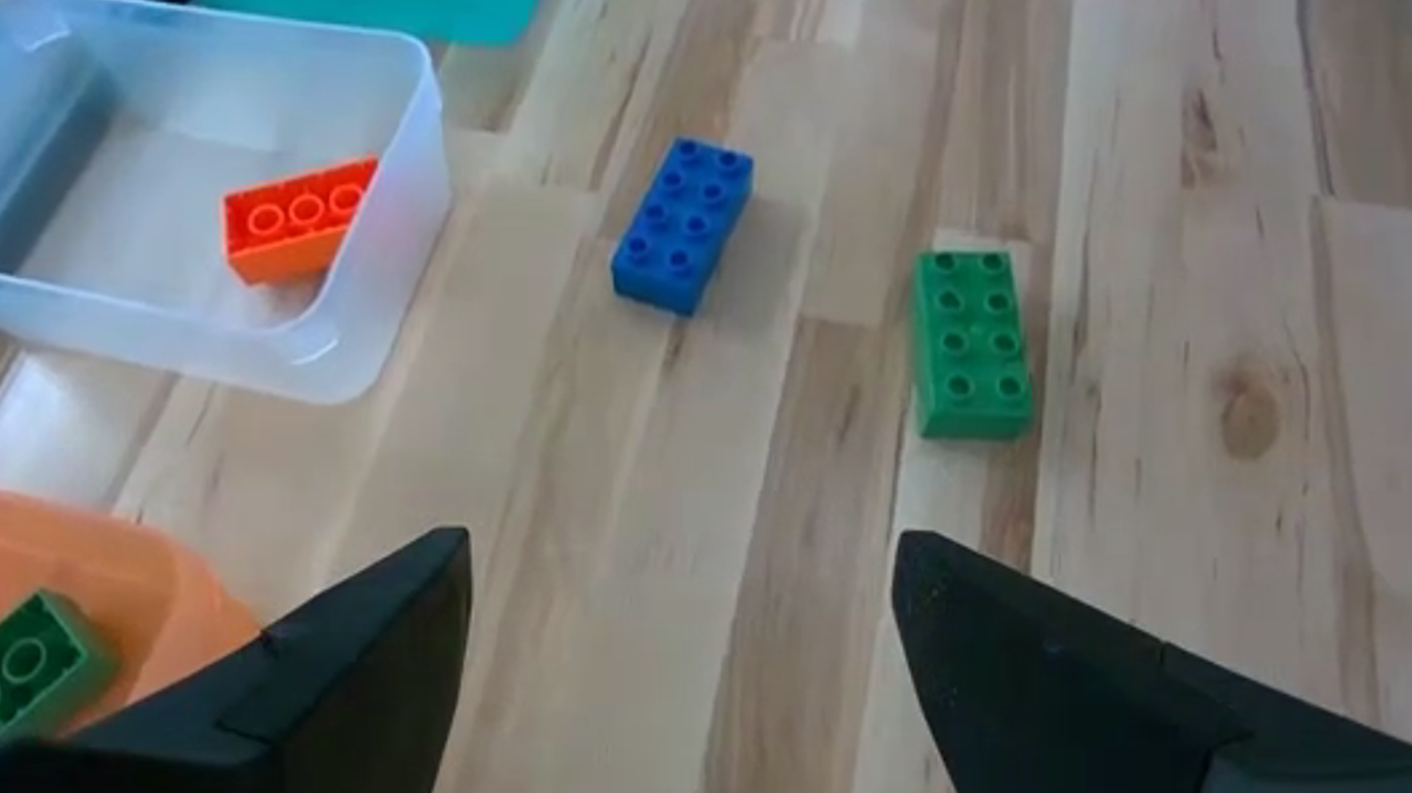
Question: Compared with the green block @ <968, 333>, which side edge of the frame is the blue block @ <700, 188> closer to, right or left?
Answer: left

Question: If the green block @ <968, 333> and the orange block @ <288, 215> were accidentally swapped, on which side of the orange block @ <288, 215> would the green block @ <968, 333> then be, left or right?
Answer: left

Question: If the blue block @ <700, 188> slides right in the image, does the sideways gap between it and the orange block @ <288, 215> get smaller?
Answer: no

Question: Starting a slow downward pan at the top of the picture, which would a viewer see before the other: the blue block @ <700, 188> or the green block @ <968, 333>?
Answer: the blue block

